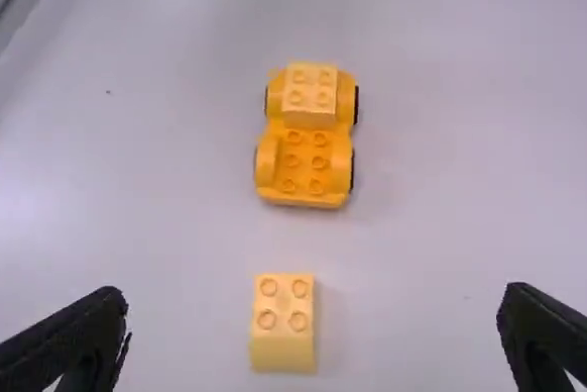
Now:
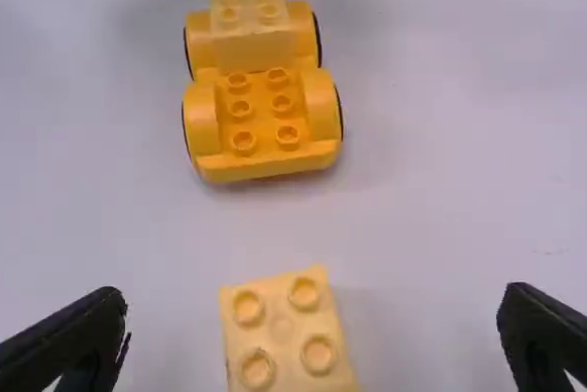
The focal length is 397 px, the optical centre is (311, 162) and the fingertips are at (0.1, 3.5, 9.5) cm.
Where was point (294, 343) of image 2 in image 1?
[288, 311]
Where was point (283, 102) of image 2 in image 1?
[319, 161]
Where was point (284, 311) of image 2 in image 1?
[287, 294]
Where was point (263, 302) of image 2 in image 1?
[277, 286]
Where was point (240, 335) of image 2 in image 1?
[263, 299]
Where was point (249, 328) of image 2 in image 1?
[268, 297]
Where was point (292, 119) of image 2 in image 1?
[322, 174]
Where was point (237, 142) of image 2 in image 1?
[284, 184]
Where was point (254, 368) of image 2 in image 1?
[265, 317]
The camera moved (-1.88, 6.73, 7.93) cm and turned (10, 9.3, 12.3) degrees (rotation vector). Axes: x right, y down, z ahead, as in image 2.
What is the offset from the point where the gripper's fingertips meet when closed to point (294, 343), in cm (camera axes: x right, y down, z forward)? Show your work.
In image 1: (288, 311)
Lens distortion: small
Without the rotation = (288, 311) rotated by (-10, -9.3, -12.3) degrees = (262, 409)
Disparity in y = 409 − 343 = 66 px
Pixels from centre = 409 − 162 = 247 px
Depth = (focal length × move down − pixels from centre × move ahead) / disparity = (397 × 6.73 − 247 × 7.93) / 66 = (2671.81 − 1958.71) / 66 = 713.1 / 66 = 10.8 cm
Right of the camera = (x − centre x) × depth / focal length = (294 − 311) × 10.8 / 397 = -0.5 cm
Down from the camera = (y − centre y) × depth / focal length = (343 − 162) × 10.8 / 397 = 4.9 cm
Offset = (right, down, depth) − fingertips = (-0.5, 4.9, 10.8) − (0.1, 3.5, 9.5) = (-0.6, 1.4, 1.3) cm
Would the fingertips close on that exact spot? no
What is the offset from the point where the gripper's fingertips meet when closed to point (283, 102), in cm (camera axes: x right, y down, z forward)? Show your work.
In image 1: (319, 161)
Lens distortion: small
Without the rotation = (319, 161) rotated by (-10, -9.3, -12.3) degrees = (261, 236)
Disparity in y = 236 − 102 = 134 px
Pixels from centre = 236 − 162 = 74 px
Depth = (focal length × move down − pixels from centre × move ahead) / disparity = (397 × 6.73 − 74 × 7.93) / 134 = (2671.81 − 586.82) / 134 = 2084.99 / 134 = 15.6 cm
Right of the camera = (x − centre x) × depth / focal length = (283 − 311) × 15.6 / 397 = -1.1 cm
Down from the camera = (y − centre y) × depth / focal length = (102 − 162) × 15.6 / 397 = -2.4 cm
Offset = (right, down, depth) − fingertips = (-1.1, -2.4, 15.6) − (0.1, 3.5, 9.5) = (-1.2, -5.9, 6.1) cm
Would the fingertips close on that exact spot? no
